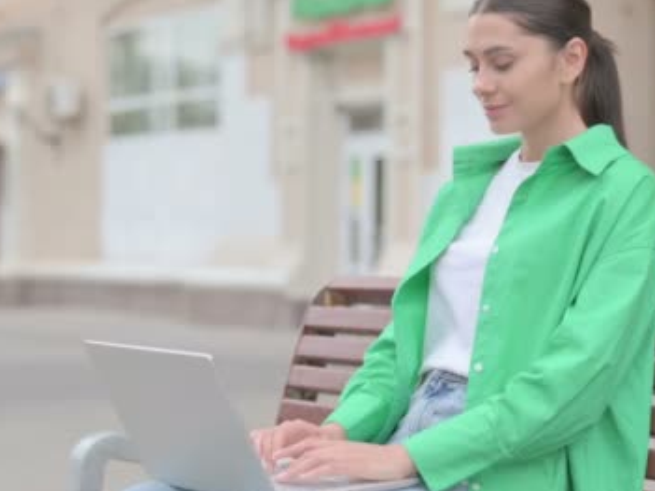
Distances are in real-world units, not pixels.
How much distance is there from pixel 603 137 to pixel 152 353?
899 mm

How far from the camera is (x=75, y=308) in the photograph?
2286 cm

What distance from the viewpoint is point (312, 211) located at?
60.1 ft

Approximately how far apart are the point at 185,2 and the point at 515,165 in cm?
1813

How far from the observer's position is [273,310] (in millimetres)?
18362

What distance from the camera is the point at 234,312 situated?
19.0 metres

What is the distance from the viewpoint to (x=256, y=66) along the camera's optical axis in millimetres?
19109

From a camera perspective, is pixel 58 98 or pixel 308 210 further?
pixel 58 98

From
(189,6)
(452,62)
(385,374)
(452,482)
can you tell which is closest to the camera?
(452,482)

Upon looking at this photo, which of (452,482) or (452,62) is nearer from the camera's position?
(452,482)

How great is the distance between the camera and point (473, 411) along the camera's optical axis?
2.80 meters

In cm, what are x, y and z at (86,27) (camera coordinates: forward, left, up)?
(2326, 337, 306)

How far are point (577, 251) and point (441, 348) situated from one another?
1.28 feet

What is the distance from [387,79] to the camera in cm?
1715

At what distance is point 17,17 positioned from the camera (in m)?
25.0

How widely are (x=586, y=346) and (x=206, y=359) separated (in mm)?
633

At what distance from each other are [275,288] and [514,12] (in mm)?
15347

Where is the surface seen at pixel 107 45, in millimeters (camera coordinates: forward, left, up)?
(22891, 3032, 2750)

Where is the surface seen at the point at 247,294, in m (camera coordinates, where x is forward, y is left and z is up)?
(18.72, 0.90, -0.55)

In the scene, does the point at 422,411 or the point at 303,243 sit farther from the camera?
the point at 303,243

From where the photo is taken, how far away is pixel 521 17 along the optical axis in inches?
118

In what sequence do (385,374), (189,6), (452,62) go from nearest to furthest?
(385,374) < (452,62) < (189,6)

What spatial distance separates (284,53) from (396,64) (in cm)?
204
